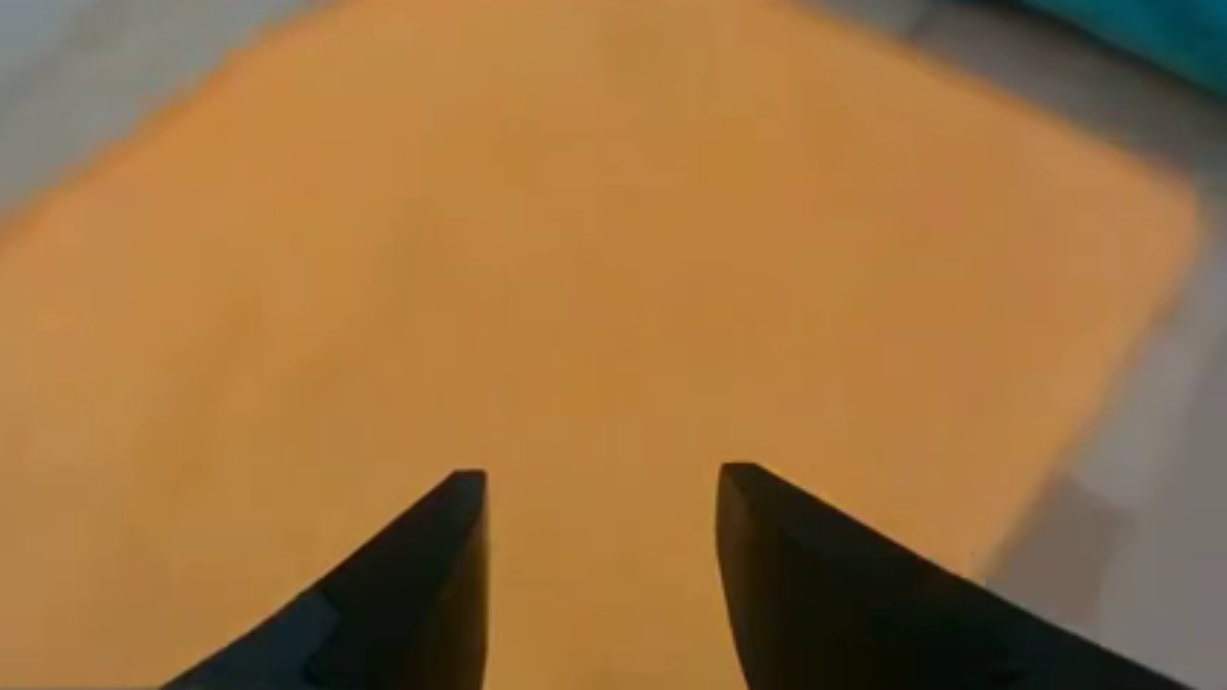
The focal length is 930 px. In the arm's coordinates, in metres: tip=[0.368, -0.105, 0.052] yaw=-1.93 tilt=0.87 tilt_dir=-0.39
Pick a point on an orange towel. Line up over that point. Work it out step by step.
Orange towel: at (581, 231)
Spot straight below the gripper: (561, 628)
Gap right in the picture ≈ 0.007 m
Gap up in the picture ≈ 0.085 m
Picture right, in the arm's axes = (cos(yaw), sin(yaw)) = (cos(-1.93), sin(-1.93)) = (-0.352, -0.936)
Picture up, in the arm's axes = (-sin(yaw), cos(yaw)) = (0.936, -0.352)
Move = gap right × picture right + gap up × picture up = 0.007 × (-0.352, -0.936) + 0.085 × (0.936, -0.352) = (0.077, -0.036) m
New position = tip + move = (0.368, -0.105) + (0.077, -0.036) = (0.445, -0.141) m
Distance to move = √(0.077² + (-0.036)²) = 0.085 m
Already lined up (within 0.02 m)? 0.085 ≥ 0.02, so no
